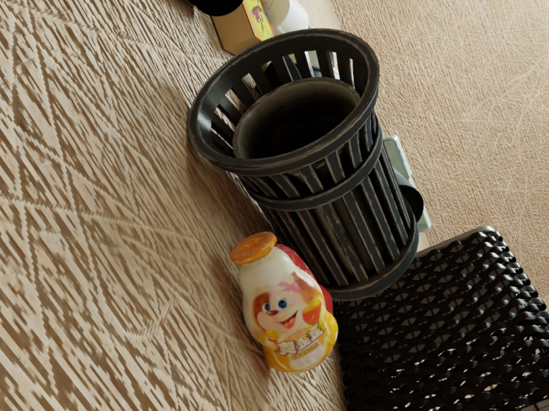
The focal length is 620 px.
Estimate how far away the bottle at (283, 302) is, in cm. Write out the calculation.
Endpoints: (244, 238), (318, 364)
Actual size: about 11.3 cm
Size in pixels = sqrt((318 - 244)^2 + (364 - 238)^2) = 146 px
Depth = focal length * actual size / size in pixels = 620 * 11.3 / 146 = 48.0 cm
